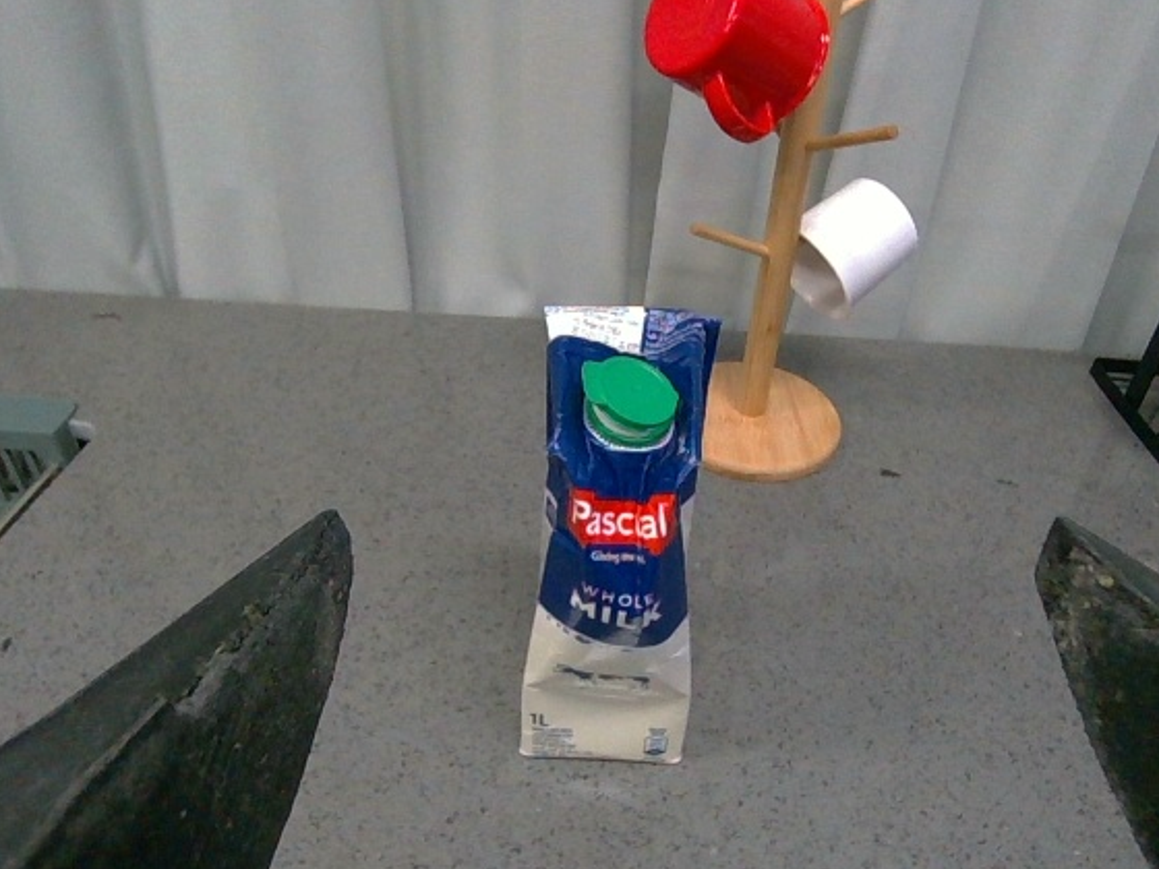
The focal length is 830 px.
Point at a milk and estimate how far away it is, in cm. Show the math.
Position in the image: (617, 609)
Edge pixels: (546, 530), (688, 540)
Apparent size = sqrt((688 - 546)^2 + (540 - 530)^2) = 142 px
Actual size: about 5.0 cm
Distance = focal length * actual size / apparent size = 830 * 5.0 / 142 = 29.2 cm
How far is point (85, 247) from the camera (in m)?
0.691
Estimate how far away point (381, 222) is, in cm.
66.9
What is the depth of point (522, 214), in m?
0.664
